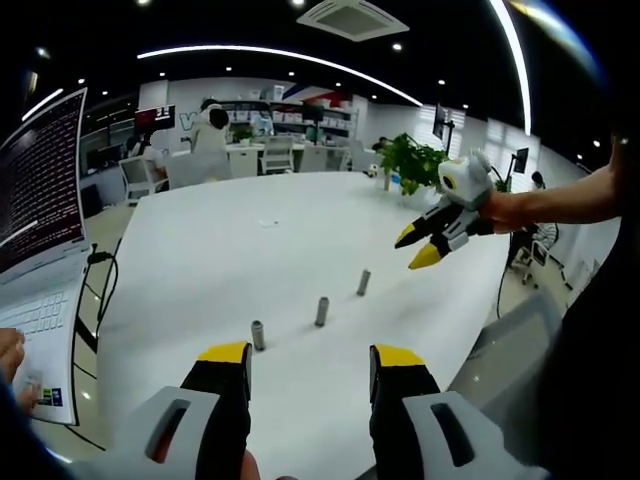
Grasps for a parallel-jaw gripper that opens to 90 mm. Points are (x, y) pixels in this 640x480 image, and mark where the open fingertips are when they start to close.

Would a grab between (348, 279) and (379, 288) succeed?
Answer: Yes

